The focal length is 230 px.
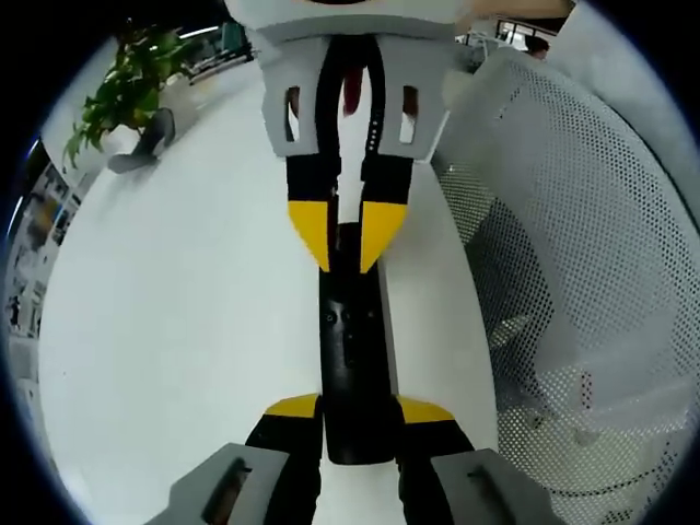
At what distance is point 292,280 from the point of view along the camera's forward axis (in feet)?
0.52

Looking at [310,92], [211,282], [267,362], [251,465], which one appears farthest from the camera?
[211,282]

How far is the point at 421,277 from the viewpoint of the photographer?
0.515 ft

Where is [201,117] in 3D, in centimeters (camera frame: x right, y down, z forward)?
(-36.2, -37.1, 32.7)

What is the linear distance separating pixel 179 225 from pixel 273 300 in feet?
0.51

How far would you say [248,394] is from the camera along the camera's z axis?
12.5cm

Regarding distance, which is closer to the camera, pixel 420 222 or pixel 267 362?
pixel 267 362

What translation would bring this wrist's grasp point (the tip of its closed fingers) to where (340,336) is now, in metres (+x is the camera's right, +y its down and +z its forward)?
(-0.009, -0.020, 0.000)

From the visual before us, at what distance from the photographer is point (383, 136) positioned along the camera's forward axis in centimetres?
8.3

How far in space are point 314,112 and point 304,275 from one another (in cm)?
10.8

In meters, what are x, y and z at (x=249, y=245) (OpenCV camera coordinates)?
(-0.091, -0.029, 0.171)

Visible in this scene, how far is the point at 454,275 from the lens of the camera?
0.16 meters

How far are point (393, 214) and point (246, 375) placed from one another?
13.2 centimetres

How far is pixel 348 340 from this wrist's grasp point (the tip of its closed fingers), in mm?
19

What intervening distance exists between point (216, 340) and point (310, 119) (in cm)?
15.1

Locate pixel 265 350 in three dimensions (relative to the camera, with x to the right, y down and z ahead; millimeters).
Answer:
(-63, 45, 137)

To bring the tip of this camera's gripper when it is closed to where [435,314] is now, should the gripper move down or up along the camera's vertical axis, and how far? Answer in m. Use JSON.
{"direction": "up", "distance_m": 0.029}

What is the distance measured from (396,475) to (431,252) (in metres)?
0.15

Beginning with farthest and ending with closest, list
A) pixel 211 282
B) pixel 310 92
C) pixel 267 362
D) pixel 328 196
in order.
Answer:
pixel 211 282 → pixel 267 362 → pixel 328 196 → pixel 310 92

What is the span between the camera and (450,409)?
0.394 feet

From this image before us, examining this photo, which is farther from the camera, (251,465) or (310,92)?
(310,92)

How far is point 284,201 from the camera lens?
0.618ft

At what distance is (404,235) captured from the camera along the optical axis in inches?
6.73

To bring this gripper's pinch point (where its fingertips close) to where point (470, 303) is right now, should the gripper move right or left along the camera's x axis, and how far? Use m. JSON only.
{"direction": "right", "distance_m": 0.078}

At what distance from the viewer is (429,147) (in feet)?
0.28

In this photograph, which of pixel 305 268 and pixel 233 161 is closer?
pixel 305 268

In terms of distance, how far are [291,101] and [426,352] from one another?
0.15m
